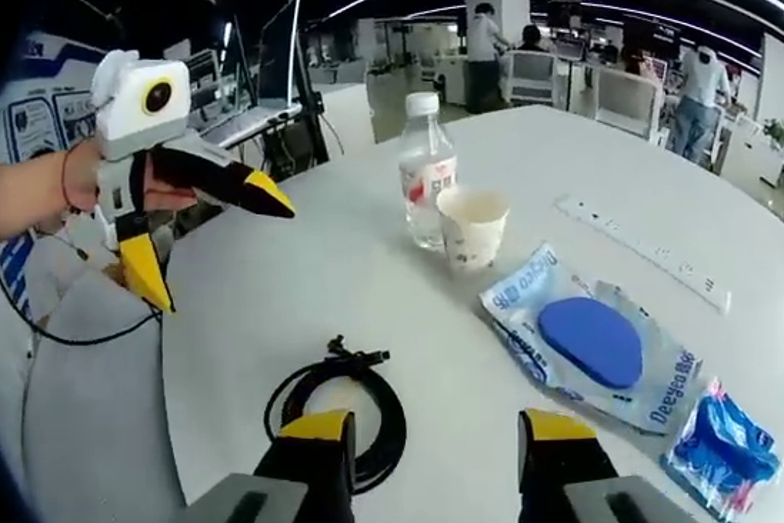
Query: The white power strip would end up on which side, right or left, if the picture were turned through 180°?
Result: Left
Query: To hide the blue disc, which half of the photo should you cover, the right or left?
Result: Right
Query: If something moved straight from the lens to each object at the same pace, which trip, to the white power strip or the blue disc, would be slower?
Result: The white power strip
